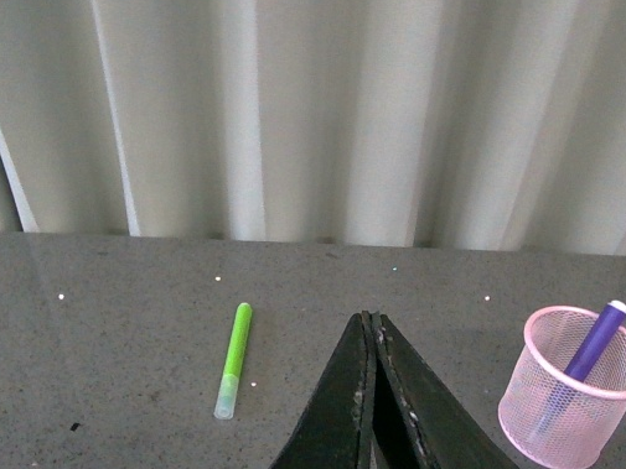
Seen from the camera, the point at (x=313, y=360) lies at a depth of 470 millimetres.
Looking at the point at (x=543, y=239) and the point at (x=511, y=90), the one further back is the point at (x=543, y=239).
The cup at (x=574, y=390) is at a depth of 336 millimetres.
